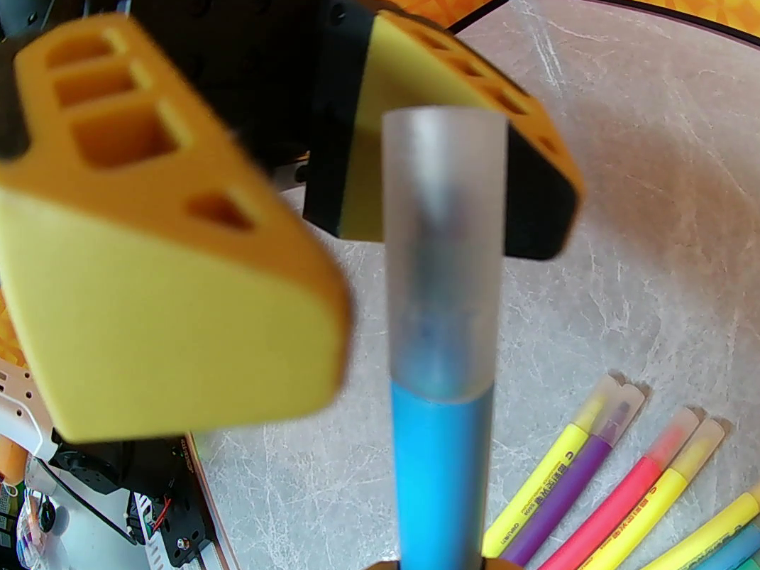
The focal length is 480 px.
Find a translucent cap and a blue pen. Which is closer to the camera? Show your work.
Translucent cap: at (682, 425), depth ≈ 23.3 cm
Blue pen: at (445, 155), depth ≈ 4.9 cm
Depths: 4.9 < 23.3
Closer: blue pen
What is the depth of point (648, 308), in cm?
28.3
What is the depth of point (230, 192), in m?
0.036
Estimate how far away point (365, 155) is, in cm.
10.4
